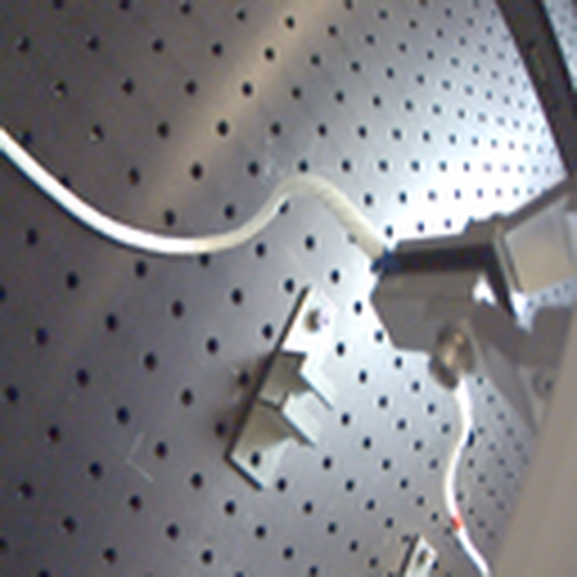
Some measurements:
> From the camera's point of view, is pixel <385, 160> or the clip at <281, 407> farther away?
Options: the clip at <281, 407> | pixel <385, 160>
pixel <385, 160>
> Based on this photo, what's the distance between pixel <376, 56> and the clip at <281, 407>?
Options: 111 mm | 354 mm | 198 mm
198 mm
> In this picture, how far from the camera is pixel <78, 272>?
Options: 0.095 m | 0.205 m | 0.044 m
0.205 m
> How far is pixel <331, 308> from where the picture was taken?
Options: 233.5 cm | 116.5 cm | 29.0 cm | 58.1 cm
29.0 cm
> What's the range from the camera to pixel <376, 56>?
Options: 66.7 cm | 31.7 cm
31.7 cm
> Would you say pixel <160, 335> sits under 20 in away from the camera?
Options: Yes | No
Yes
